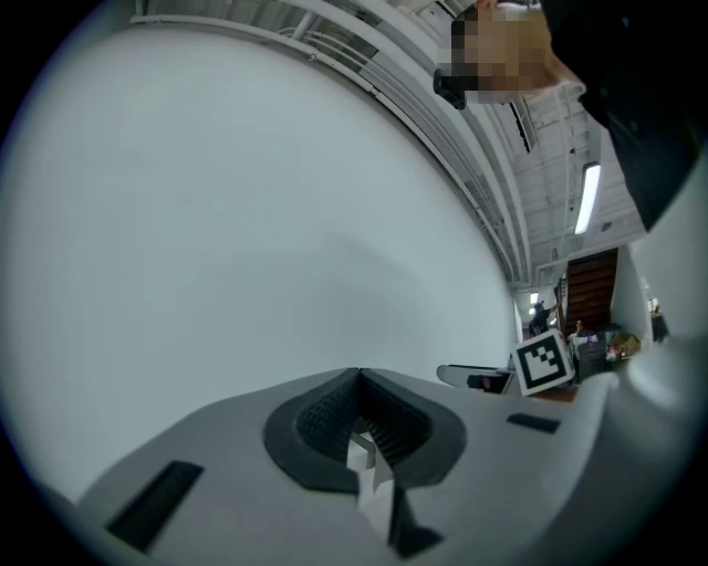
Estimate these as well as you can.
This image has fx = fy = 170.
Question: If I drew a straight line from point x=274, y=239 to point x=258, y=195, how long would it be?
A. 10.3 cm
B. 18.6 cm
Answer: A

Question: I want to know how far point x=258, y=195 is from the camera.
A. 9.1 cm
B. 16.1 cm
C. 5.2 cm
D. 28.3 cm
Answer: D

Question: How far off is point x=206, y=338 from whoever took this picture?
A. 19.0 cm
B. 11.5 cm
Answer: A

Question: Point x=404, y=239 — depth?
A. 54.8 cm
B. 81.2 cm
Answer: A

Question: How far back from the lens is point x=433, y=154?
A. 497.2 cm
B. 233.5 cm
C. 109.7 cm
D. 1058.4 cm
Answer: C

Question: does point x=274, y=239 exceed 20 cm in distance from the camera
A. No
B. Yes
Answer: B

